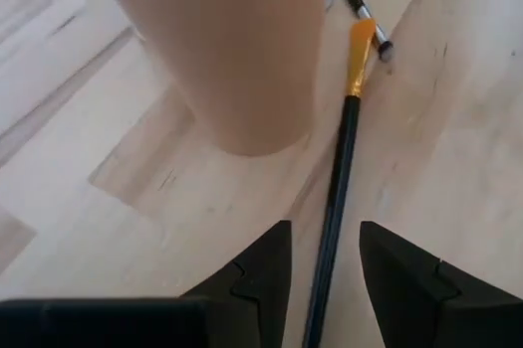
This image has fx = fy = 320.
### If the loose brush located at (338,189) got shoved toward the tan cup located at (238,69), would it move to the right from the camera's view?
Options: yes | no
no

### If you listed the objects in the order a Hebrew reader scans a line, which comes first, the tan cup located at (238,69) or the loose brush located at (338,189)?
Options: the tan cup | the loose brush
the loose brush

